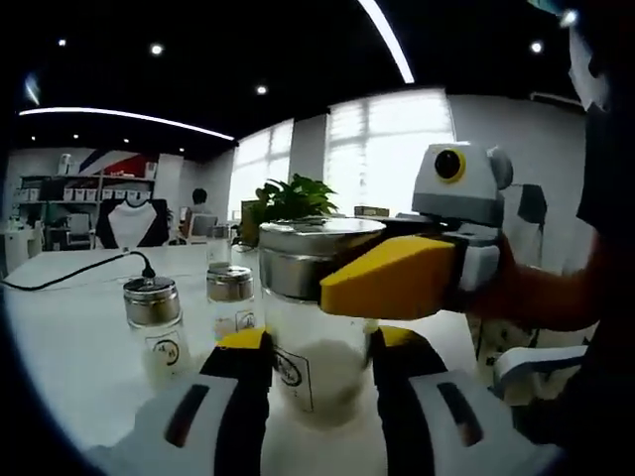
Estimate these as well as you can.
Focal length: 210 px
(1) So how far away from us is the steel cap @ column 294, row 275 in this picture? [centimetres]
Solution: 7.2
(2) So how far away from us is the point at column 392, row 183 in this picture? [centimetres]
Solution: 228.5
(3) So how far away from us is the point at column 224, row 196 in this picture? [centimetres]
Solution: 409.9
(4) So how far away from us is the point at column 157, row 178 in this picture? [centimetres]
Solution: 354.9
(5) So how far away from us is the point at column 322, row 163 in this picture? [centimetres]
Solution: 274.9
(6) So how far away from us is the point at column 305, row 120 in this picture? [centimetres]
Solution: 291.5
